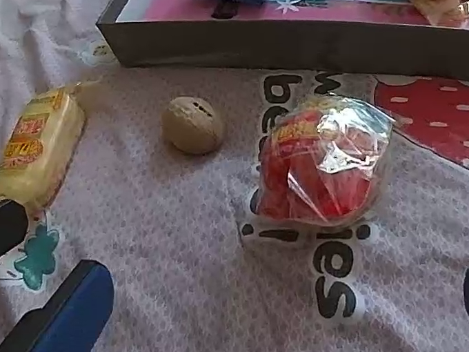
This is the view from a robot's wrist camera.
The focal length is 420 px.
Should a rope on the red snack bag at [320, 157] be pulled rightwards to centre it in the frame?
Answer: no
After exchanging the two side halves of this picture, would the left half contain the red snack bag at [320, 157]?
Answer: yes
